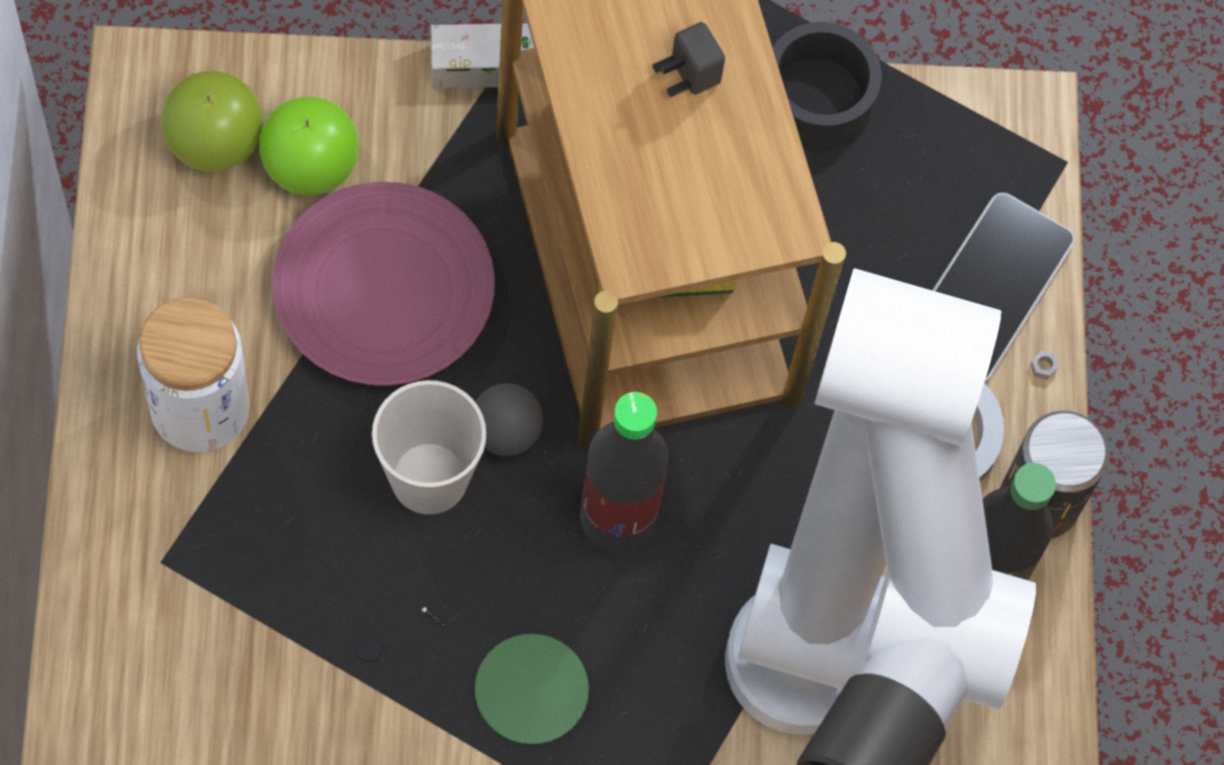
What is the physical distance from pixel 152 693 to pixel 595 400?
40.7 centimetres

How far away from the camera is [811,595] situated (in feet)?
7.377

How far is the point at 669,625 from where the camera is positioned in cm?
246.2

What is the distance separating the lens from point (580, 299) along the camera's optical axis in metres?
2.398

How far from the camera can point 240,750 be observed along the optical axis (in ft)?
7.901

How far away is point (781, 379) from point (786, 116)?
0.291 meters

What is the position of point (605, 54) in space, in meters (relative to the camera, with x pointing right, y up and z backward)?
(-0.005, 0.240, -2.322)

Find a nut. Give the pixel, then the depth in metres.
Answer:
(1047, 359), 2.557 metres

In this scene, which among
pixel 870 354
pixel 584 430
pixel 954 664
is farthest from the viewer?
pixel 584 430

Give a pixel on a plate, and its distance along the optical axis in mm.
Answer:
(382, 283), 2552 mm

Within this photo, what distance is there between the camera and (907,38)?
11.326ft

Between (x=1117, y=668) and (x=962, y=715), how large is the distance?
2.589 ft

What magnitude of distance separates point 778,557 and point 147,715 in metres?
0.501

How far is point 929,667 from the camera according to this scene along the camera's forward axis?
81.96 inches

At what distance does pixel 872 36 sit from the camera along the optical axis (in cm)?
345.1

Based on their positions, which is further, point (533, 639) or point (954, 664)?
point (533, 639)

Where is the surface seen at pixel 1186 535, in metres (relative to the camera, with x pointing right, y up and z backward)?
(0.591, -0.157, -3.256)

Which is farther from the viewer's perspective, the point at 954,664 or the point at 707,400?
the point at 707,400

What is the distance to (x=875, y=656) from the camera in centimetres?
210.0
